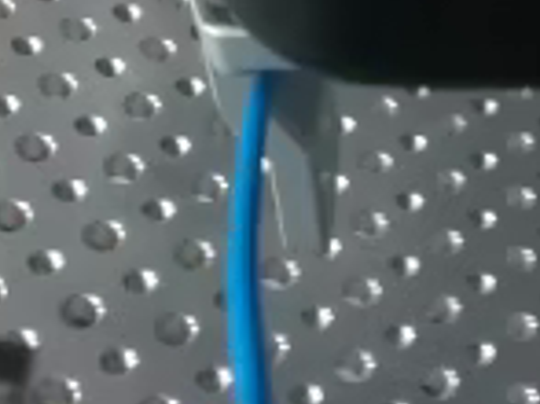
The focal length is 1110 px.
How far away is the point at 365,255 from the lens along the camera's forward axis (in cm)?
27.1

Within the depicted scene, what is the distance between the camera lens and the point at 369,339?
10.13 inches

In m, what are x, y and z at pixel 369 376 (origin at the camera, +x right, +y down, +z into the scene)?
(0.022, 0.039, 0.252)

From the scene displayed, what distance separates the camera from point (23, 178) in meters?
0.27

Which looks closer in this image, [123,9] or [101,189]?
[101,189]

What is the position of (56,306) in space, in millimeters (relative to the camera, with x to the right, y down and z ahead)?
(-44, 22, 248)

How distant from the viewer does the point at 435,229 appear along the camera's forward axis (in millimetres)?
280

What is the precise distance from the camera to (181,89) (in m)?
0.29

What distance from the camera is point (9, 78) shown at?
11.09 inches

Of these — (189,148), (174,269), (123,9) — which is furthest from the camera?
(123,9)

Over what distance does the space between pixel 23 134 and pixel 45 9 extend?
0.04m

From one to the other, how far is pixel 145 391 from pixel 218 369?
0.054 ft

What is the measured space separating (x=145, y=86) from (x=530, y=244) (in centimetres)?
10.6

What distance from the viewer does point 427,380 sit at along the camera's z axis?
25.8 centimetres

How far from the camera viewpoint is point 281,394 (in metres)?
0.25
